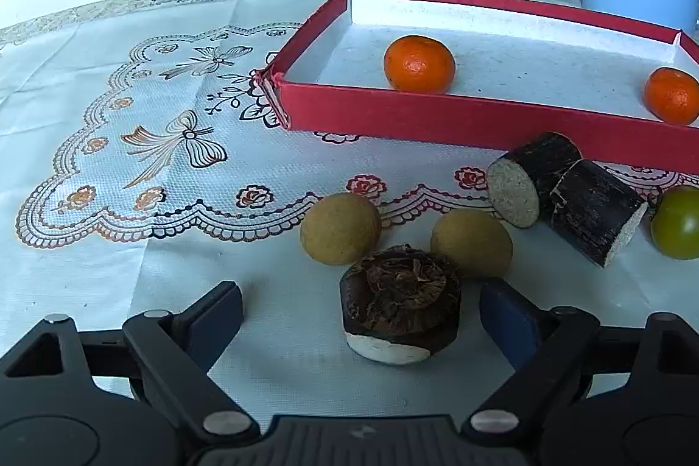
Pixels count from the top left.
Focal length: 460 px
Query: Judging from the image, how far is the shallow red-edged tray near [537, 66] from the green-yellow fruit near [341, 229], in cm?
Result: 23.6 cm
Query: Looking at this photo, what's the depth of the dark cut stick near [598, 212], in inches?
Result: 6.4 in
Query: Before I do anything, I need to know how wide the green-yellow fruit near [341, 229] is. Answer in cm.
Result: 3.0 cm
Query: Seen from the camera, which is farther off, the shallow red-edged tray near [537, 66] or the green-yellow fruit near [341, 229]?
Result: The shallow red-edged tray
